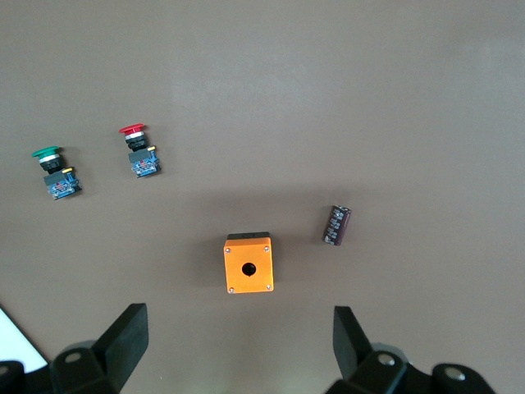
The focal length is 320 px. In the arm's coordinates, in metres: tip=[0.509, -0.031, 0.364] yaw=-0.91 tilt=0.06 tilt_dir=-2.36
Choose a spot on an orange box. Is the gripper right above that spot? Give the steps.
Orange box: pixel (248, 264)
Where the gripper would land: (254, 196)
Offset right in the image ≈ -0.010 m
Offset up in the image ≈ -0.100 m
Image right, in the arm's axes = (cos(yaw), sin(yaw)) = (cos(-0.91), sin(-0.91)) = (0.614, -0.790)
Image up, in the arm's axes = (-sin(yaw), cos(yaw)) = (0.790, 0.614)
Move = offset right · image right + offset up · image up = -0.010 · (0.614, -0.790) + (-0.100) · (0.790, 0.614) = (-0.085, -0.054) m
New position = tip + move = (0.509, -0.031) + (-0.085, -0.054) = (0.424, -0.085) m
Distance to move = √((-0.085)² + (-0.054)²) = 0.101 m
Lined up (within 0.02 m)? 0.101 ≥ 0.02, so no
